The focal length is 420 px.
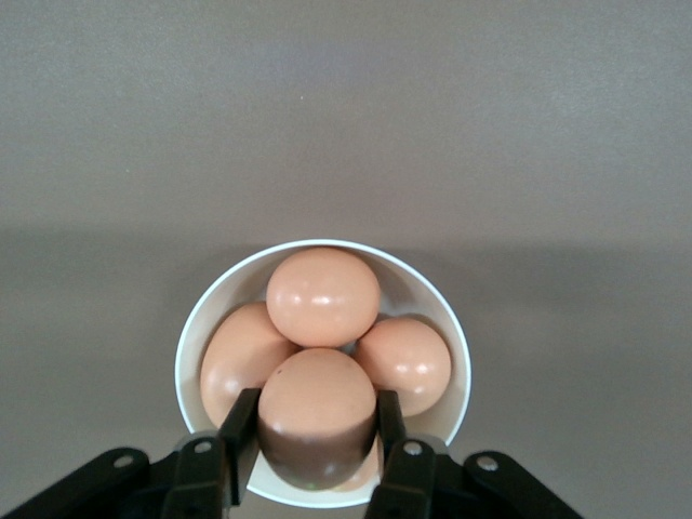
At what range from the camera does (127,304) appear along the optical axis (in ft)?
0.671

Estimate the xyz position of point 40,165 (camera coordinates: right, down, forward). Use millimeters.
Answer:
(-140, -43, 189)

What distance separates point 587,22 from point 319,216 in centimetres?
14.4

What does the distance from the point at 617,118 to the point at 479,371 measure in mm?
136

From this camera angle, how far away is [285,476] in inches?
5.27

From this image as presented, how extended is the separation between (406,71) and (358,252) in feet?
0.274

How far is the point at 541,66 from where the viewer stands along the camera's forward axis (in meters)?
0.183

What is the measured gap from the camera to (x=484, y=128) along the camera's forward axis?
0.188 metres

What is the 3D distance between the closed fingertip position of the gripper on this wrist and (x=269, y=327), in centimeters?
3.9

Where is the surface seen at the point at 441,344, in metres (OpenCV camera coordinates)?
(0.037, 0.033, 0.166)

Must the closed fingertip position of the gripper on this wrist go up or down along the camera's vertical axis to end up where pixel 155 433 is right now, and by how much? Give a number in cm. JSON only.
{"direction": "down", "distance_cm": 3.2}

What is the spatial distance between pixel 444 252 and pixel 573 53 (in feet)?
0.339

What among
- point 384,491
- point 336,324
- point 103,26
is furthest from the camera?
point 103,26

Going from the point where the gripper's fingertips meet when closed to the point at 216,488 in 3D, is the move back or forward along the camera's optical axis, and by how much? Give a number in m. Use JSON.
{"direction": "back", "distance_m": 0.070}

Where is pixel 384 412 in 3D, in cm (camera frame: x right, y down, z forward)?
(1.2, 5.0, 13.8)

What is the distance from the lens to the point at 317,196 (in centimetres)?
19.4

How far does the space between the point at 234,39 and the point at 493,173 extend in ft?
0.424

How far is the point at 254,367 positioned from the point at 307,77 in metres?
0.125

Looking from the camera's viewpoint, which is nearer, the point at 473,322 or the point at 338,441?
the point at 338,441

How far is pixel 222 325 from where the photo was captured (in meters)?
0.173

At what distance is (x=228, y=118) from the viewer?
0.186 m

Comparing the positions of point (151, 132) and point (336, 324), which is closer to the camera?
point (336, 324)

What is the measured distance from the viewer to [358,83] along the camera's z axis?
7.22 inches

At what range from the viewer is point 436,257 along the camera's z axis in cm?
20.1

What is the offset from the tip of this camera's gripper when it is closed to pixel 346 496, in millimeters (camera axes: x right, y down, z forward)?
(10, 39, 11)

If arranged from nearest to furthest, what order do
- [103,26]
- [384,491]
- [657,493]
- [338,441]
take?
[384,491] < [338,441] < [103,26] < [657,493]
